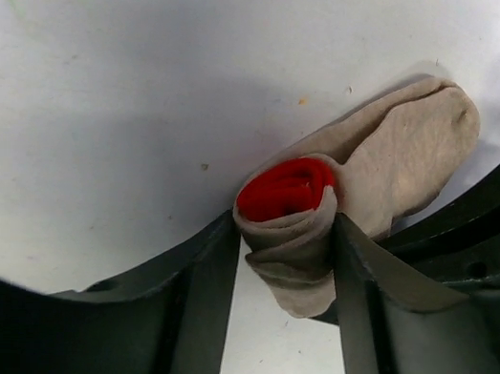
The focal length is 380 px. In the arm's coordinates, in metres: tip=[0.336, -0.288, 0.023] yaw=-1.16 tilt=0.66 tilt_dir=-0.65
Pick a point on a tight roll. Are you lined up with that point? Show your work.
Tight roll: at (292, 228)
Where the gripper would land if lowered straight down: (284, 218)
Gap right in the image ≈ -0.005 m (measured parallel to the ground, though from here the point appears right of the landing spot)
Gap up in the image ≈ 0.008 m (measured parallel to the ground, though from here the point appears below the landing spot)
Image right, in the arm's axes = (cos(yaw), sin(yaw)) = (cos(-1.16), sin(-1.16)) = (0.399, -0.917)
Image up, in the arm's axes = (-sin(yaw), cos(yaw)) = (0.917, 0.399)
Move = gap right · image right + gap up · image up = -0.005 · (0.399, -0.917) + 0.008 · (0.917, 0.399) = (0.005, 0.008) m
Target = tip + move = (0.336, -0.288) + (0.005, 0.008) = (0.341, -0.280) m
Length of the move = √(0.005² + 0.008²) = 0.009 m
Lined up (within 0.02 m)? 0.009 < 0.02, so yes
